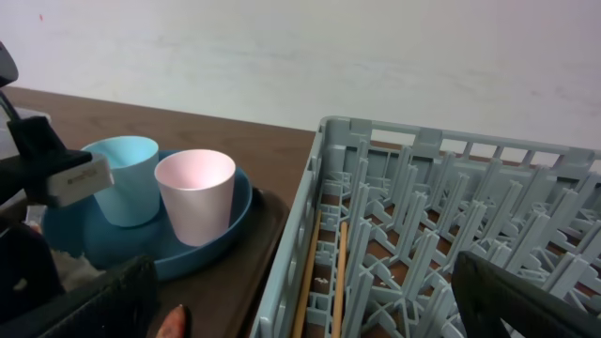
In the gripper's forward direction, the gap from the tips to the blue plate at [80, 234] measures 17.0 cm.
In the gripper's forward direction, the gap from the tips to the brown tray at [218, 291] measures 13.3 cm.
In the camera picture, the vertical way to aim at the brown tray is down.
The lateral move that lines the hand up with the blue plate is 21.5 cm to the left.
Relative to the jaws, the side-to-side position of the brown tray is 7.3 cm to the left.
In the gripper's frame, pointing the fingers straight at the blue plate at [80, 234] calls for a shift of 21.5 cm to the left and 11.2 cm down.
